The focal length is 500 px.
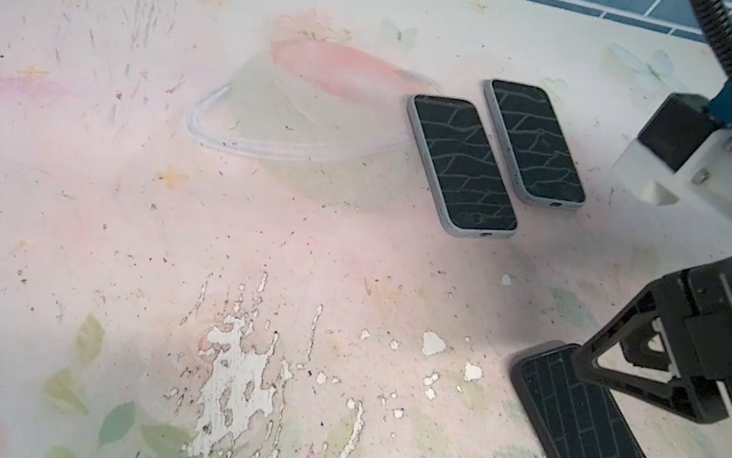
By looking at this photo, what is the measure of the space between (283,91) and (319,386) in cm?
26.2

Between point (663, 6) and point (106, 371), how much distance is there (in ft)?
2.70

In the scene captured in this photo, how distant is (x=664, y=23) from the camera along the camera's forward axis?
2.649ft

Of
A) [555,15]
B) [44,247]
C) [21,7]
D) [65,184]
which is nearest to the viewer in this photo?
[44,247]

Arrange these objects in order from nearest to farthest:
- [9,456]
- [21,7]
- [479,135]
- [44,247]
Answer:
1. [9,456]
2. [44,247]
3. [21,7]
4. [479,135]

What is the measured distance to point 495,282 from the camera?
44.1 cm

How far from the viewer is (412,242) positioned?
0.43 meters

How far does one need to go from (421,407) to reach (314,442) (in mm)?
83

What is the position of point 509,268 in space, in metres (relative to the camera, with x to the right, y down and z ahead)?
(0.121, 0.036, 0.455)

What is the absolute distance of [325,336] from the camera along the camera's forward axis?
0.35m

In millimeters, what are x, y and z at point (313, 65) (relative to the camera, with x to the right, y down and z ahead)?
(-55, -145, 507)

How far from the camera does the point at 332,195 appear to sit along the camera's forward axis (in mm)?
425

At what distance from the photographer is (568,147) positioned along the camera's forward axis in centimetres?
58.6

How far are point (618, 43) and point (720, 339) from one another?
0.61m

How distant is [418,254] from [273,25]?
26.7cm

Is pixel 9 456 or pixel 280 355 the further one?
pixel 280 355

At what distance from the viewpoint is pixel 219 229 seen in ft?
1.21

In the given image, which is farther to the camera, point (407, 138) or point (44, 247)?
point (407, 138)

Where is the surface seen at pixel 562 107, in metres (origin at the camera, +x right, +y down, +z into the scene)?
(0.216, -0.122, 0.624)

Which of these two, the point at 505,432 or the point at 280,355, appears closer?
the point at 280,355

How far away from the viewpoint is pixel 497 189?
0.49m

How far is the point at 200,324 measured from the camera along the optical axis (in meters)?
0.32

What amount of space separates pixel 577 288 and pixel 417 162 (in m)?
0.18
